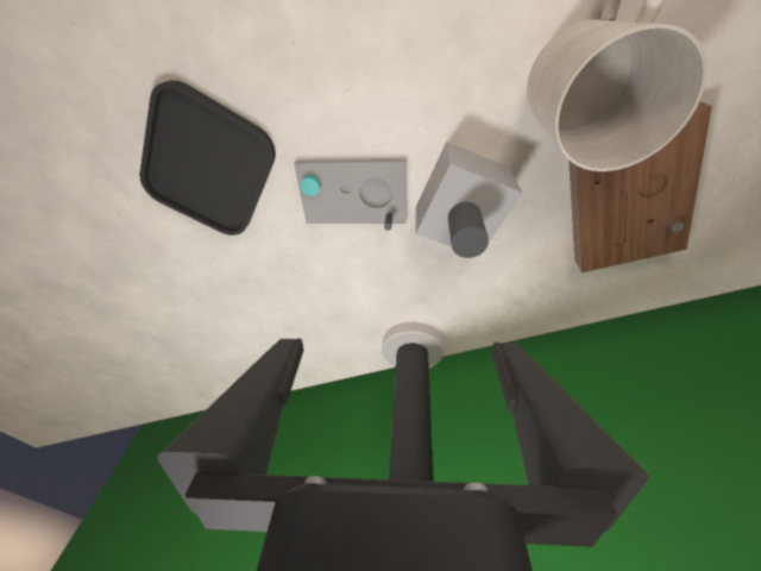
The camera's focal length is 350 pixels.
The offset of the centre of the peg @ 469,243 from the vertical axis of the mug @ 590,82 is 13.2 centimetres.
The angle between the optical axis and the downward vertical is 40 deg.
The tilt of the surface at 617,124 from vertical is 2 deg.
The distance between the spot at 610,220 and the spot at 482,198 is 14.5 centimetres.
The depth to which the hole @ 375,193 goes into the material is 0.6 centimetres.
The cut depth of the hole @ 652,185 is 0.4 centimetres.
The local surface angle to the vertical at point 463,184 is 90 deg.
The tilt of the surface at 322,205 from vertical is 90 deg.
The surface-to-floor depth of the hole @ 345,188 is 0.4 centimetres.
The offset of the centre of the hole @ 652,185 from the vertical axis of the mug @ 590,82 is 12.0 centimetres.
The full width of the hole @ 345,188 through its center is 1.1 centimetres.
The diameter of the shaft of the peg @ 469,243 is 3.0 centimetres.
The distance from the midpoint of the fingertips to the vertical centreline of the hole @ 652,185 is 22.9 centimetres.
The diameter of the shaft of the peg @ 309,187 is 1.9 centimetres.
